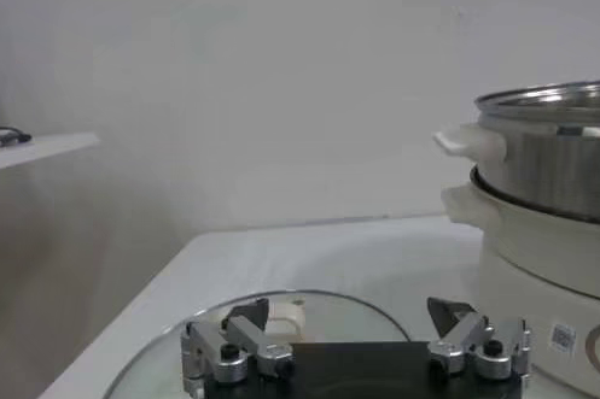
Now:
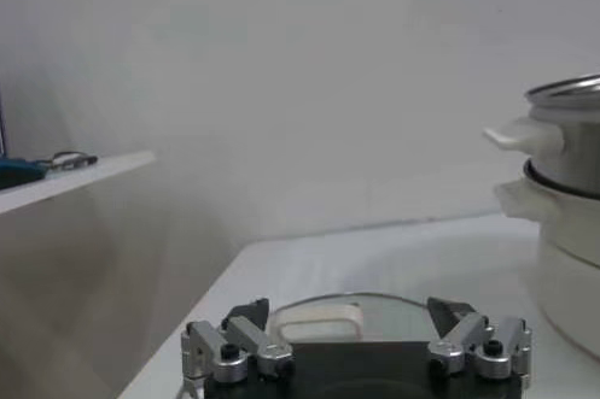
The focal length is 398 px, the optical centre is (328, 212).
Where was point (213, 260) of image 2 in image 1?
[158, 251]
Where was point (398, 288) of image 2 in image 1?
[346, 287]
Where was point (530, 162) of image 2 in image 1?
[477, 169]
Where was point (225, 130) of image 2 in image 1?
[176, 115]
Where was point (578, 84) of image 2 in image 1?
[525, 95]
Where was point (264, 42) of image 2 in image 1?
[222, 26]
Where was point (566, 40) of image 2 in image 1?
[520, 50]
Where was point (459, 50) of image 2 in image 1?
[418, 51]
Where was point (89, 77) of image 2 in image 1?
[26, 47]
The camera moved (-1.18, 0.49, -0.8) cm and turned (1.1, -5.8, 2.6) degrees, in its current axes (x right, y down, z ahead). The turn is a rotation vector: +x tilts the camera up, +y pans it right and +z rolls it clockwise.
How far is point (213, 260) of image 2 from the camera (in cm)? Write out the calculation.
In image 1: (158, 251)
Lens distortion: small
Without the rotation = (158, 251) rotated by (-1.1, 5.8, -2.6) degrees = (206, 264)
Shift in x = 206 - 213 = -7 px, too small to triangulate
Depth ≈ 79.2 cm
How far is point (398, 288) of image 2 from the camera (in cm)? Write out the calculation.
In image 1: (346, 287)
Lens distortion: small
Without the rotation = (346, 287) rotated by (-1.1, 5.8, -2.6) degrees = (390, 294)
Shift in x = 390 - 398 = -8 px, too small to triangulate
Depth ≈ 50.2 cm
